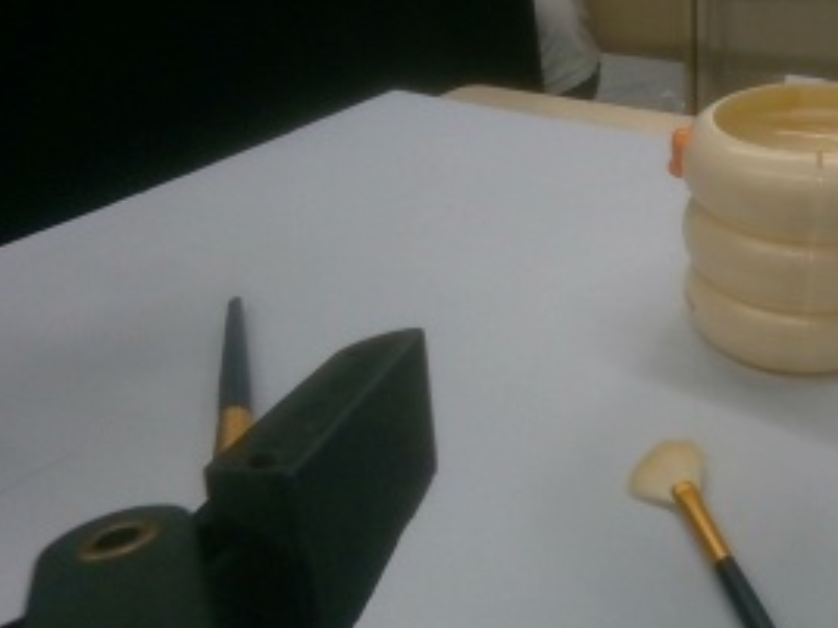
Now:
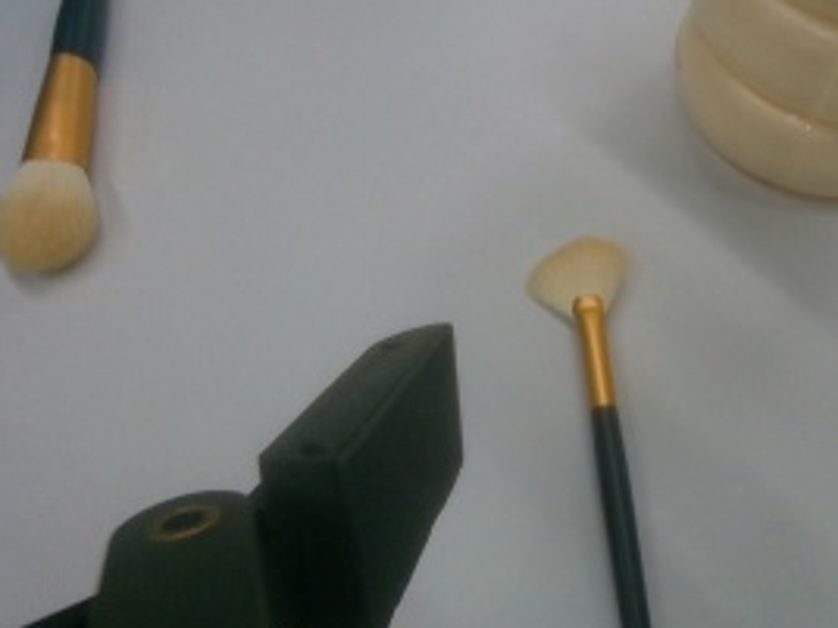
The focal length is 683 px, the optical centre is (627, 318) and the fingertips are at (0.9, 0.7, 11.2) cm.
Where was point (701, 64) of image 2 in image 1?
[711, 300]
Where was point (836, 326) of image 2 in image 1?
out of view
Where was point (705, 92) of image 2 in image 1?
[719, 319]
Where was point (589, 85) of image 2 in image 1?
[625, 339]
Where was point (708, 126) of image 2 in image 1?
[727, 343]
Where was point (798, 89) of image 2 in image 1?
[789, 296]
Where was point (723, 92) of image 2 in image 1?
[734, 314]
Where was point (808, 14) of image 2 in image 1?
[779, 243]
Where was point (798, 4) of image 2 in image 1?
[770, 239]
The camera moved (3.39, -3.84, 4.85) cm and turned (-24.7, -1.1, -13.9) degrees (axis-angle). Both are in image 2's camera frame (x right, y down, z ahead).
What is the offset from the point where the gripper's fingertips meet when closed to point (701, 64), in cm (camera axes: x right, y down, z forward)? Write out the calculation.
Same point in image 1: (711, 300)
Lens distortion: small
Corrected for the turn = (711, 300) rotated by (24.7, 1.1, 13.9) degrees = (775, 11)
Disparity in x = 775 - 701 = 74 px
Pixels from centre = 775 - 627 = 148 px
Depth = (focal length * move right - pixels from centre * move ahead) / disparity = (683 * 3.39 - 148 * 4.85) / 74 = (2315.37 - 717.8) / 74 = 1597.57 / 74 = 21.6 cm
Right of the camera = (x - centre x) * depth / focal length = (701 - 627) * 21.6 / 683 = 2.3 cm
Down from the camera = (y - centre y) * depth / focal length = (64 - 318) * 21.6 / 683 = -8.0 cm
From the fingertips = (right, down, depth) - fingertips = (2.3, -8.0, 21.6) - (0.9, 0.7, 11.2) = (1.4, -8.7, 10.4) cm
If I closed now, would that point be between the fingertips? no
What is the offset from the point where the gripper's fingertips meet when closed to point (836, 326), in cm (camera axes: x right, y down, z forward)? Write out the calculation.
Same point in image 1: out of view, so can't triangulate
Estimated depth: about 21.0 cm
Right of the camera = (x - centre x) * depth / focal length = (836 - 627) * 21.0 / 683 = 6.4 cm
Down from the camera = (y - centre y) * depth / focal length = (326 - 318) * 21.0 / 683 = 0.2 cm
From the fingertips = (right, down, depth) - fingertips = (6.4, 0.2, 21.0) - (0.9, 0.7, 11.2) = (5.5, -0.5, 9.8) cm
If I closed now, would that point be between the fingertips? no
